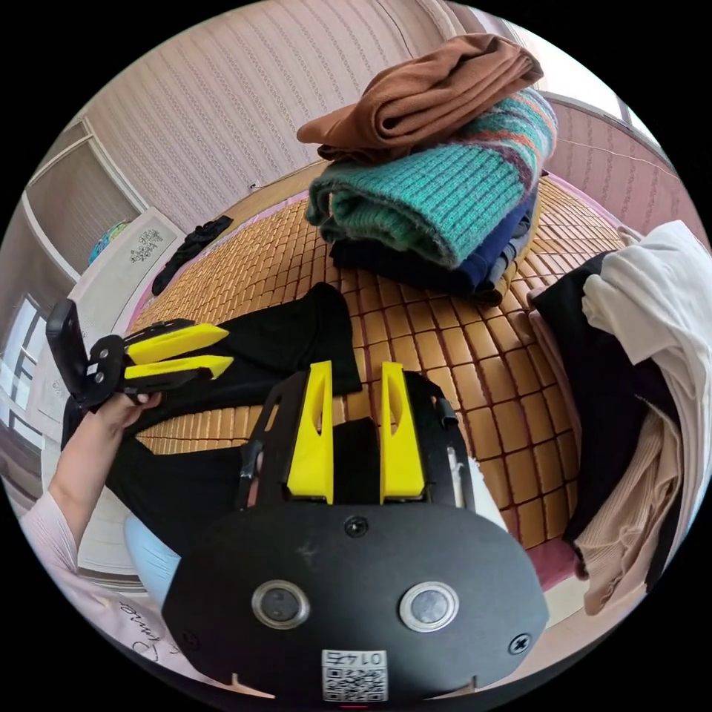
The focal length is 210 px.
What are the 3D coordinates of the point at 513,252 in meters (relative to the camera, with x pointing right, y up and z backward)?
(0.142, 0.101, -0.140)

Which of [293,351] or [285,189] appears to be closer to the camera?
[293,351]

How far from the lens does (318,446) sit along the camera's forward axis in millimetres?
70

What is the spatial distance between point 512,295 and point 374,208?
0.523 ft

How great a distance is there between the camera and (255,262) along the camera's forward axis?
1.272 feet

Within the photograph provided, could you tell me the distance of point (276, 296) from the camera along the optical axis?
0.294m

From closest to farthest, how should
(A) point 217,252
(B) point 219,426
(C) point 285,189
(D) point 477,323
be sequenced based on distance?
(D) point 477,323
(B) point 219,426
(A) point 217,252
(C) point 285,189

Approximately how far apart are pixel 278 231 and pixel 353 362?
450 millimetres

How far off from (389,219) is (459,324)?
0.114 m

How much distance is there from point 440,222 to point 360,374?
0.135 meters

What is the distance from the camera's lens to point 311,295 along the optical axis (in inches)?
9.89

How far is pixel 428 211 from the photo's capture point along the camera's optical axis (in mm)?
99

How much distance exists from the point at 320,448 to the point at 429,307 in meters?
0.176

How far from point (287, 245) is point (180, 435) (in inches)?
15.53

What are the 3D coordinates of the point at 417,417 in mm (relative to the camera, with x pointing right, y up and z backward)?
(24, -22, -80)

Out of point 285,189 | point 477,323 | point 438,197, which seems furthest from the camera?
point 285,189

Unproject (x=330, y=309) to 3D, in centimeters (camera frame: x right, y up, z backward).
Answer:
(-3.0, 6.2, -23.1)

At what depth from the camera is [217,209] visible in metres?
1.145

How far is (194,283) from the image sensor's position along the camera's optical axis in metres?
0.504

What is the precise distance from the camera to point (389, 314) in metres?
0.207

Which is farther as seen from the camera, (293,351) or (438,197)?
(293,351)

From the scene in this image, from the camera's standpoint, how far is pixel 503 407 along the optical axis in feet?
0.444

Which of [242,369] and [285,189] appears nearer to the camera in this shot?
[242,369]
